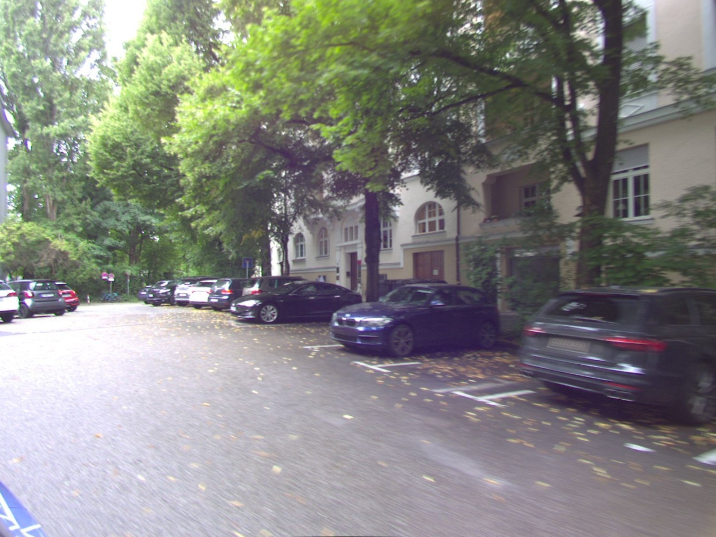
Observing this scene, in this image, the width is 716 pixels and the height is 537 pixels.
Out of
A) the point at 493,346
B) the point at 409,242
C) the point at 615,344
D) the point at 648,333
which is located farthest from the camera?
the point at 409,242

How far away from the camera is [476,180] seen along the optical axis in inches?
803

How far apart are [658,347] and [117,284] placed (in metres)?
45.1

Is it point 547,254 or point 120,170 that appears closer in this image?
point 547,254

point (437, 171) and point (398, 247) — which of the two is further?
point (398, 247)

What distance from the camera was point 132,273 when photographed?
42.1 m

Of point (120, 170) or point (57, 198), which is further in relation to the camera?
point (57, 198)

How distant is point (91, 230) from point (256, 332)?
37.8m

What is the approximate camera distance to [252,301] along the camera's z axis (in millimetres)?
14387

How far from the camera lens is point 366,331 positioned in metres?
8.30

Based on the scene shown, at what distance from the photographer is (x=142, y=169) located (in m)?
22.2

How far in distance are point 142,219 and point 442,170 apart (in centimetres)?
3694

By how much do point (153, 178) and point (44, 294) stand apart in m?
7.77

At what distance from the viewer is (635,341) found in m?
4.52

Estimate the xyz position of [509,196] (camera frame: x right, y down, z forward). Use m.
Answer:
(7.14, -3.32, 21.26)

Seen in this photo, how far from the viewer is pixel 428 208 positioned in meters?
23.6

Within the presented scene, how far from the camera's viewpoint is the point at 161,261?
52.0 metres

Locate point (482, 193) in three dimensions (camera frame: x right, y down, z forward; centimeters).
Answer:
(558, -329, 2017)

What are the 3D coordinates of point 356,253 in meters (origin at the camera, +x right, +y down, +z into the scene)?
(-0.11, -0.98, 30.36)

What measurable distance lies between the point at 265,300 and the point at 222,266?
17.0 metres

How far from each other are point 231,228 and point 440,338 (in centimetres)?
1077

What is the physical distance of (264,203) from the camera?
51.4 ft

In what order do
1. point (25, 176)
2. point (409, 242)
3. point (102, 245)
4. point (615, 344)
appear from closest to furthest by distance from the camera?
point (615, 344), point (409, 242), point (25, 176), point (102, 245)
